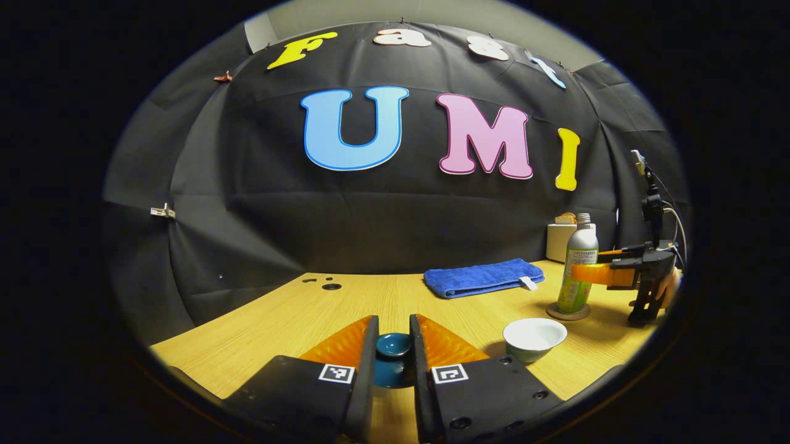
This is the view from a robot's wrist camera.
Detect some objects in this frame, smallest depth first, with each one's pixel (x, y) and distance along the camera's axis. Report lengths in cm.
blue towel: [477, 279]; 48.4 cm
blue letter U: [324, 146]; 51.0 cm
pink letter M: [466, 123]; 52.1 cm
white box: [558, 236]; 59.0 cm

